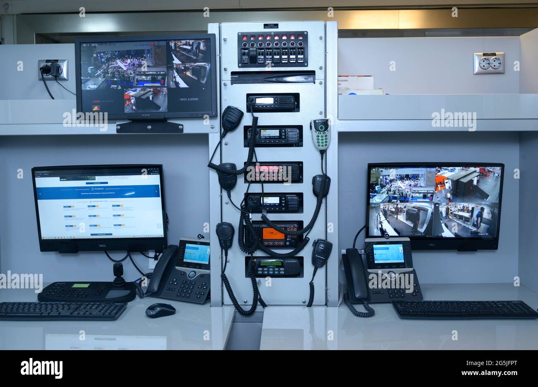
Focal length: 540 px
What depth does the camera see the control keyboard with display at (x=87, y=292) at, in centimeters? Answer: 190
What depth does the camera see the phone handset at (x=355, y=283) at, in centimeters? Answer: 184
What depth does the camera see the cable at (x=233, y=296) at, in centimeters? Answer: 180
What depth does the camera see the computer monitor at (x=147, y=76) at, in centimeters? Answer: 179
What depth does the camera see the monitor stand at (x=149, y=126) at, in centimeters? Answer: 181
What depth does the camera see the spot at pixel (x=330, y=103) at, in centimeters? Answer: 179
